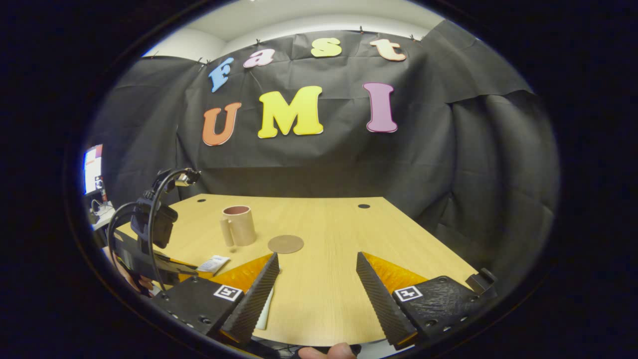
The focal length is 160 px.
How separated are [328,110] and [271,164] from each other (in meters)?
0.422

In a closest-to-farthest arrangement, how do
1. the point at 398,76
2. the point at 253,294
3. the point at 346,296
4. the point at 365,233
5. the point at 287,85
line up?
the point at 253,294 < the point at 346,296 < the point at 365,233 < the point at 398,76 < the point at 287,85

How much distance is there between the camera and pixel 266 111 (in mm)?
768

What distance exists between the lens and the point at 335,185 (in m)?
0.793

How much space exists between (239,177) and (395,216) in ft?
2.658

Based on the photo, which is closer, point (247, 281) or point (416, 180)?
point (247, 281)

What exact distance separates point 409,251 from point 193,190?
1302 mm

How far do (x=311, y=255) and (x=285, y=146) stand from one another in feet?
2.030

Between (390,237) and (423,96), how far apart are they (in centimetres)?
79.5

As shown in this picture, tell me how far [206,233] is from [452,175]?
1.072 meters

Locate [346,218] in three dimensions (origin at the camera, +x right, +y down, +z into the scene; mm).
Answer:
(88, 135, 535)

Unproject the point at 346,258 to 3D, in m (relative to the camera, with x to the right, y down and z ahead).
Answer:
(0.055, 0.182, 0.311)

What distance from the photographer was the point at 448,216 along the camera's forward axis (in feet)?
2.047

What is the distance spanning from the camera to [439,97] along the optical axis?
0.555m

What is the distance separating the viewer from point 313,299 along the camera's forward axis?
0.190m

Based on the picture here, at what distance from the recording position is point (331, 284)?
0.227 m

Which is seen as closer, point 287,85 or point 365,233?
point 365,233

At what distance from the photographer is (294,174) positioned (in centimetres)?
79.7

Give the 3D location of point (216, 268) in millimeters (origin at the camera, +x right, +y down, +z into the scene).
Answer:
(-210, 193, 228)

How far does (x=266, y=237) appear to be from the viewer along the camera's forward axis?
1.331ft

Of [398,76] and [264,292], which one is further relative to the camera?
[398,76]

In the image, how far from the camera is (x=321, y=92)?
714 millimetres

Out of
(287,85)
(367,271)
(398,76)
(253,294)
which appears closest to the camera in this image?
(253,294)
